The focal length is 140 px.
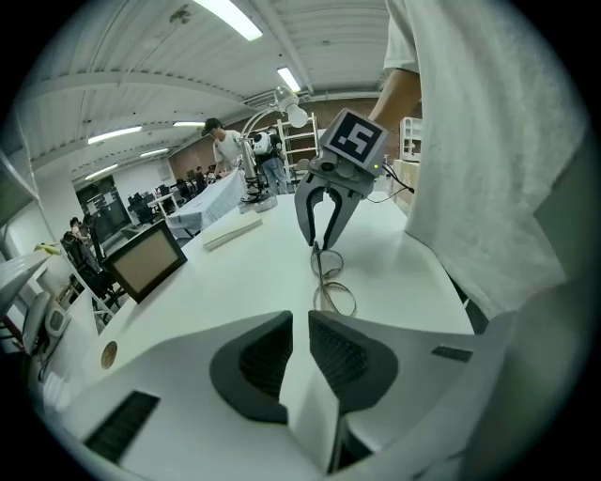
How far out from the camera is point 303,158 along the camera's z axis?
414.1 centimetres

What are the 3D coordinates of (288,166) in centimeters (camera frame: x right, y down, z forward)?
(-29.9, -219.1, 411.2)

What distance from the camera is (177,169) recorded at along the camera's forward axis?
4787 mm

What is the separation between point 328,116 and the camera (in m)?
3.519

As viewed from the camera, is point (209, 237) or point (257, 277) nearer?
point (257, 277)

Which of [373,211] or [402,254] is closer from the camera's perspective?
[402,254]

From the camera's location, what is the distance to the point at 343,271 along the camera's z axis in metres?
0.212

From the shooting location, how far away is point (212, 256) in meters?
0.287

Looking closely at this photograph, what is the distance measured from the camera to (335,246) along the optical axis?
26.6 centimetres

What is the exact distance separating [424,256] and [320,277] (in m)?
0.194

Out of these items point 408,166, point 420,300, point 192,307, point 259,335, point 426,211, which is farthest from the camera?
point 408,166

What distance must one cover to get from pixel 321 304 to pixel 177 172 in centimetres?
778.4

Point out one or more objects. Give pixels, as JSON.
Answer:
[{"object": "glasses", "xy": [331, 290]}]

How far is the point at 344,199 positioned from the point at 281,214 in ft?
0.845

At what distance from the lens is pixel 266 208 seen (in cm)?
48.0

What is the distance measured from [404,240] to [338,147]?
220 mm

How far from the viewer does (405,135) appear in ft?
10.329

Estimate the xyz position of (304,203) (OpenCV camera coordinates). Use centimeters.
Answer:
(1.0, -5.2, 21.1)
